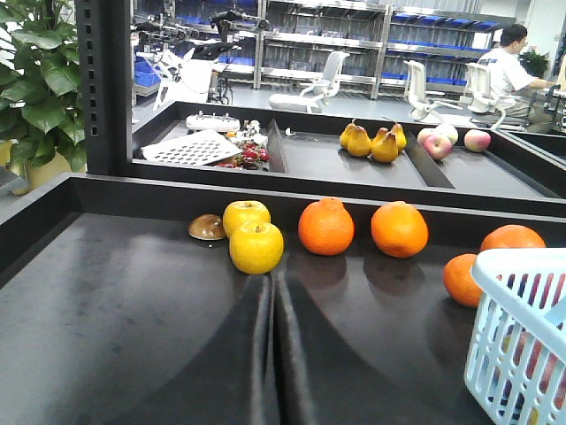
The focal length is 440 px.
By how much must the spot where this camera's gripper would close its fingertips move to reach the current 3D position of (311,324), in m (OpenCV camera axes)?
(0.007, -0.004, -0.032)

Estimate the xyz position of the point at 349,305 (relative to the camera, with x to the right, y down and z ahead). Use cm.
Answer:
(10.8, 15.4, 62.4)

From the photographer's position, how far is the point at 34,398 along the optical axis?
0.416 metres

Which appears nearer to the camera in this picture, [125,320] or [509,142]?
[125,320]

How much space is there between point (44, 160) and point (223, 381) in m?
2.328

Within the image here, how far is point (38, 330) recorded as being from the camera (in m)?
0.503

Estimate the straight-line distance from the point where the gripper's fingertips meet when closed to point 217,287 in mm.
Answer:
521

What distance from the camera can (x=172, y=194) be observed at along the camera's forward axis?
0.804m

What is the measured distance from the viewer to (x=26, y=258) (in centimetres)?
64.1

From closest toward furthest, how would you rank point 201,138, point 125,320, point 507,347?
1. point 507,347
2. point 125,320
3. point 201,138

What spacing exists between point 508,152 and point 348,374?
159.8 cm

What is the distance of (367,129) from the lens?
1.563 metres

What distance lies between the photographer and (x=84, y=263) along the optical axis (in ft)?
2.122

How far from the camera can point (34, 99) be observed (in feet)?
6.725

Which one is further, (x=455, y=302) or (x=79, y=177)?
(x=79, y=177)

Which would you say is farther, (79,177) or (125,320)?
(79,177)

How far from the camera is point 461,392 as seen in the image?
488mm

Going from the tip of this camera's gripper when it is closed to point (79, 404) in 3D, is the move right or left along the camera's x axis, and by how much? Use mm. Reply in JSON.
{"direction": "left", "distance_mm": 183}

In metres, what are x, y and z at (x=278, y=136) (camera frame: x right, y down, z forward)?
(0.013, -0.179, 1.309)

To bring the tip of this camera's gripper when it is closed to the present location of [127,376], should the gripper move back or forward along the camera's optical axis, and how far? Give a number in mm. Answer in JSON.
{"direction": "forward", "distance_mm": 334}

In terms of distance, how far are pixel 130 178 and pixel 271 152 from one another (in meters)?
0.524

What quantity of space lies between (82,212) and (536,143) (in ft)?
5.041

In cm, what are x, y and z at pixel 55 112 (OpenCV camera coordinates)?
(-101.4, -39.0, 204.3)

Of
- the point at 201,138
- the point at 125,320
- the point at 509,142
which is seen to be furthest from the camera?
the point at 509,142

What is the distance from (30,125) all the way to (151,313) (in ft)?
6.389

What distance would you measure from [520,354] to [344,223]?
0.347 meters

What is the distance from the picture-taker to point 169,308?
1.864 feet
